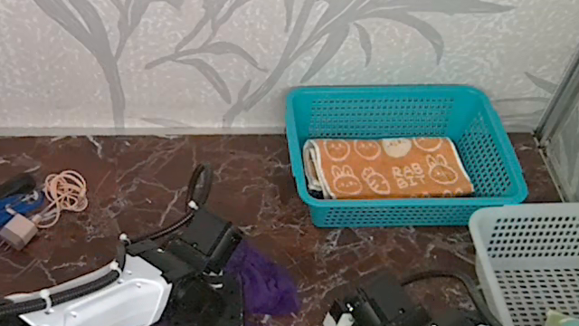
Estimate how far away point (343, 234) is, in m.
1.101
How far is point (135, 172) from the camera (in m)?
1.198
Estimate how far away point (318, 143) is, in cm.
114.3
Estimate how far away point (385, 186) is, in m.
1.130
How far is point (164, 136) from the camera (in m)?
1.245
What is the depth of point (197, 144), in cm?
124.2
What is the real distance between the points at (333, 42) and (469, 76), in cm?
27.1
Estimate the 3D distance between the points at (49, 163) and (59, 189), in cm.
9.2
